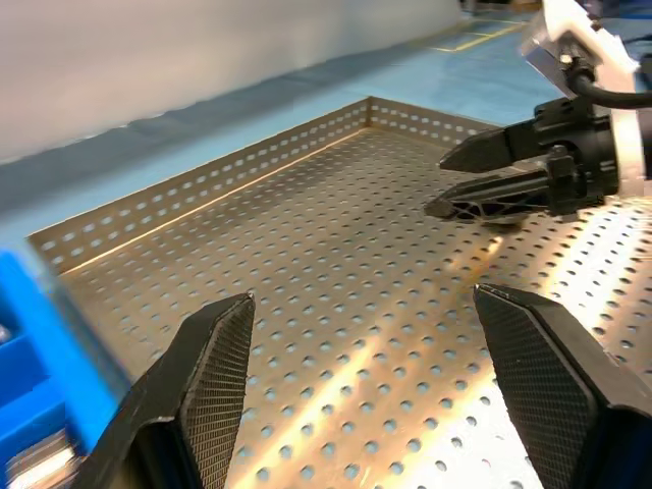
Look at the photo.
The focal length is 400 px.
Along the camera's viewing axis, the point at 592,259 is 30 cm out.
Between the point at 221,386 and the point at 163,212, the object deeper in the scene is the point at 163,212.
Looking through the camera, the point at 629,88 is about 21 cm away.
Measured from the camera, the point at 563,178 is 23 cm away.
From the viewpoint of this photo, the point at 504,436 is 20 cm away.
